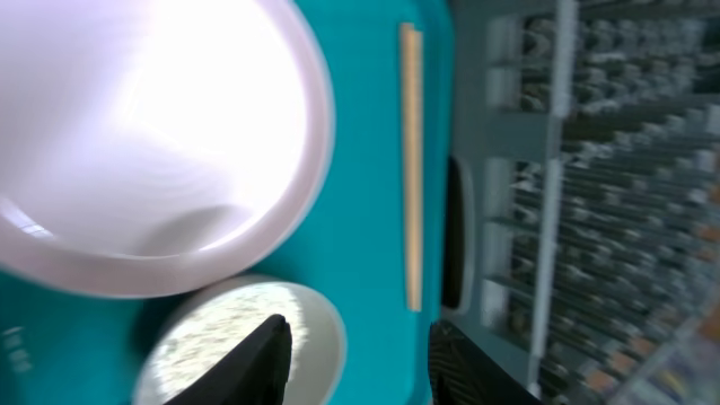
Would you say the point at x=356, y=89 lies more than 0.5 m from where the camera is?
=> No
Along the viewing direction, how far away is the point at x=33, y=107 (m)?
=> 0.168 m
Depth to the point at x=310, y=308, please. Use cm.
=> 26.1 cm
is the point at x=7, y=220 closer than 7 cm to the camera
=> No
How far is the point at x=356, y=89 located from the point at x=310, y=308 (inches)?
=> 6.2 in
